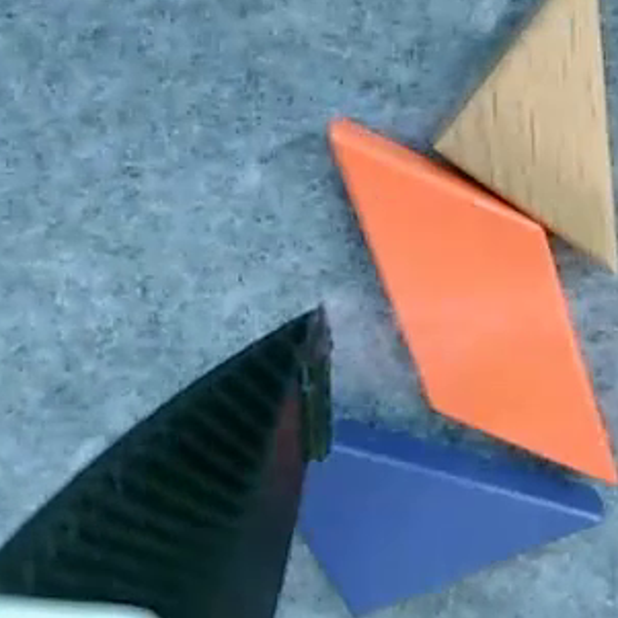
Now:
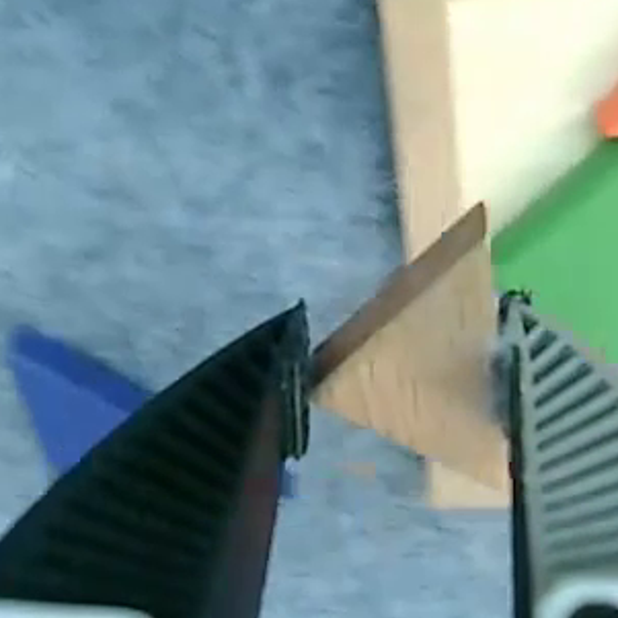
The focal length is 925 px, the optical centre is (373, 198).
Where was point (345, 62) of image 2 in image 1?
[611, 10]
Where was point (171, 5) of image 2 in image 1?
out of view
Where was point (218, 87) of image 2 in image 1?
[463, 56]
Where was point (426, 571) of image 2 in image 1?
out of view
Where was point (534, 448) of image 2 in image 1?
on the gripper
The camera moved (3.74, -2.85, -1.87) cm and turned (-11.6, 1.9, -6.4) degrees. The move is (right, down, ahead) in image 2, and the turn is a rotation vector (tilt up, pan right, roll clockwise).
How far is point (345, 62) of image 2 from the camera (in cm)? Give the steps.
Same point in image 1: (611, 10)
Lens distortion: small
Without the rotation = (611, 10) rotated by (11.6, -1.9, 6.4) degrees = (623, -165)
Shift in x = 623 - 345 = 278 px
Pixels from centre = 623 - 373 = 250 px
Depth = (focal length × move right - pixels from centre × move ahead) / shift = (925 × 3.74 - 250 × (-1.87)) / 278 = (3459.5 - (-467.5)) / 278 = 3927 / 278 = 14.1 cm
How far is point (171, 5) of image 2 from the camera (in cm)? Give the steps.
Same point in image 1: out of view, so can't triangulate
Depth ≈ 14.1 cm
